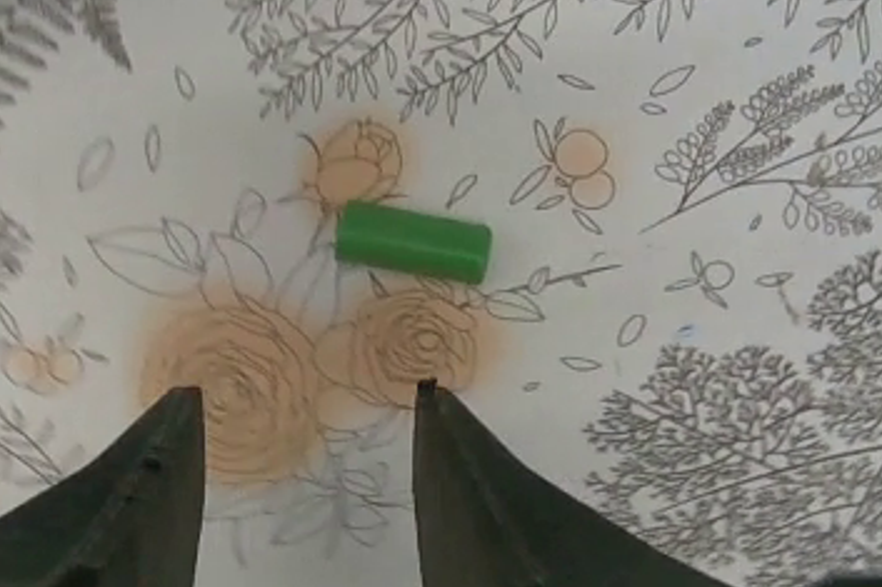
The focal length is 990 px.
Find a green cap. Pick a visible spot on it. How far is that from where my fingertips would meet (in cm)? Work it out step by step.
Where the fingertips would meet: at (309, 412), depth ~ 14.9 cm
Green cap: at (393, 238), depth ~ 19.4 cm
Forward = object depth - fingertip depth = 19.4 - 14.9 = 4.5 cm
Right of the fingertips ~ 1.6 cm
Down from the fingertips ~ -2.8 cm
Total distance = sqrt(forward**2 + right**2 + down**2) = sqrt(4.5**2 + 1.6**2 + (-2.8)**2) = 5.5 cm
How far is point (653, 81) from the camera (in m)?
0.19
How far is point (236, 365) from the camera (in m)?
0.21
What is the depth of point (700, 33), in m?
0.19
